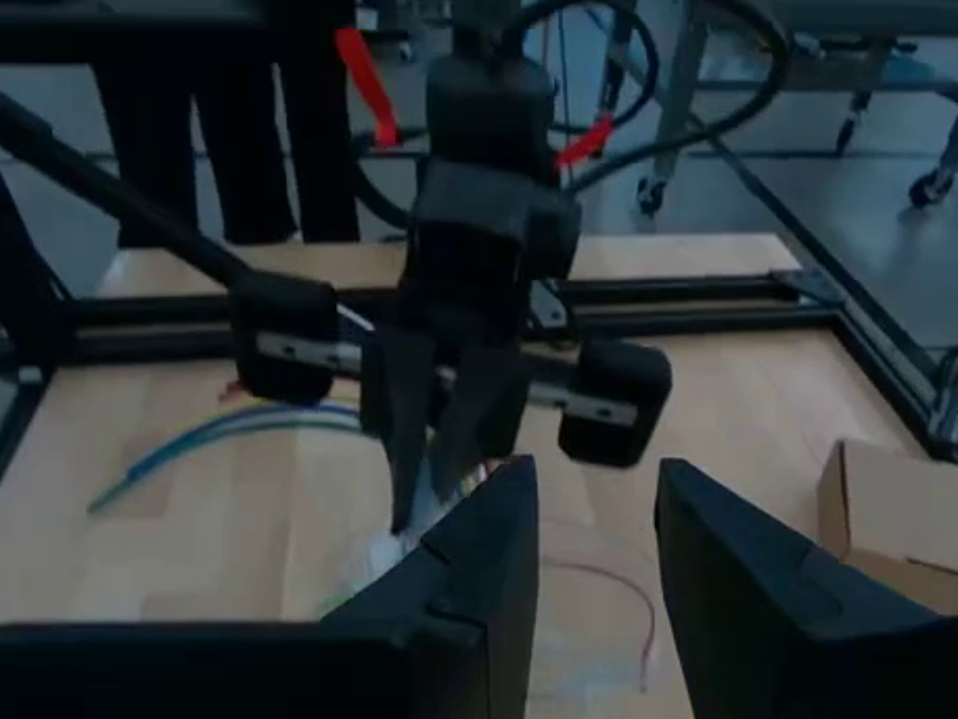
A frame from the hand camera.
TCP to the cardboard box located at (908, 508) along tool axis: 0.297 meters.
lateral gap from the fingertips to the cardboard box located at (908, 508): 0.244 meters to the right.
Wrist camera up/down from the gripper's centerline toward the cardboard box located at (908, 508): Down.
